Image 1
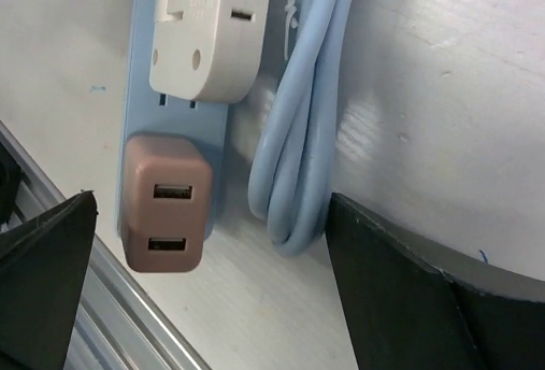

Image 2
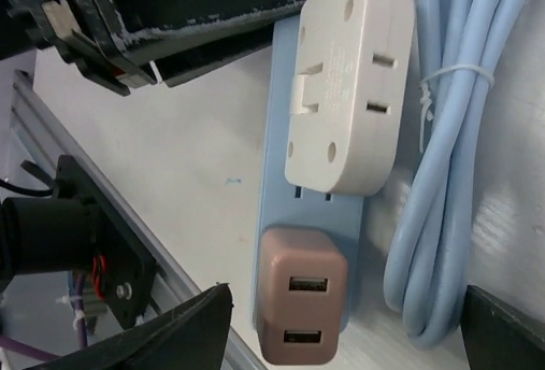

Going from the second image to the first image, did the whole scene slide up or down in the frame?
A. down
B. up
B.
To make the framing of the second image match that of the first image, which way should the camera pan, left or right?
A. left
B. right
B.
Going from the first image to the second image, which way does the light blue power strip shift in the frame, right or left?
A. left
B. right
B.
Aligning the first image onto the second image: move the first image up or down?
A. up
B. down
B.
